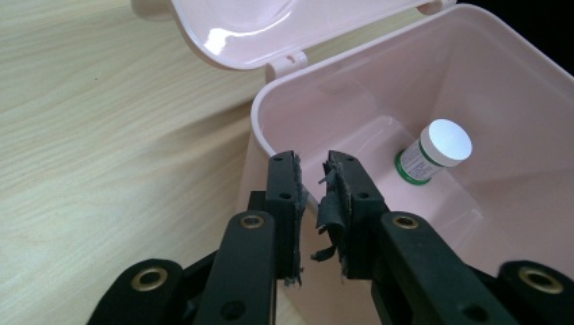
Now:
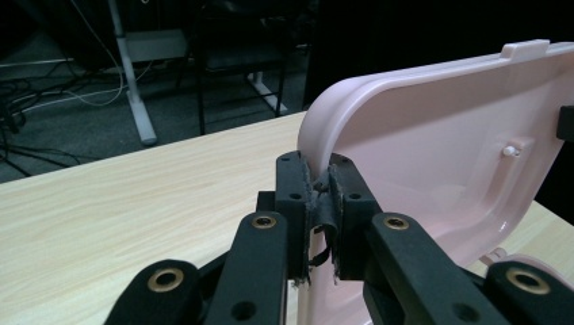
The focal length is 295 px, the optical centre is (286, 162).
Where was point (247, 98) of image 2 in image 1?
out of view
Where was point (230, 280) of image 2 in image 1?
on the gripper
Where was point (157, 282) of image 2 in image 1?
on the gripper
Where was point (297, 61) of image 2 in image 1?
out of view
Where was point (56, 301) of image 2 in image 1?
out of view
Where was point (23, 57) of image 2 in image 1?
out of view
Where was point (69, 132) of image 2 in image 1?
out of view
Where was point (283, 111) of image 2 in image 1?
out of view
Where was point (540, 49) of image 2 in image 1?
out of view
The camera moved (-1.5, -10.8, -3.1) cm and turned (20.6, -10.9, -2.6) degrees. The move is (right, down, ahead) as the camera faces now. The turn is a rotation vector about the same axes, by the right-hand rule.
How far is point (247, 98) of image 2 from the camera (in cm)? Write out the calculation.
Match in image 1: out of view, so can't triangulate
Estimated depth ≈ 186.3 cm
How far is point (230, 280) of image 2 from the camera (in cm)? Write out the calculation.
Match in image 1: it moves with the camera, so can't triangulate
Estimated depth ≈ 5.4 cm
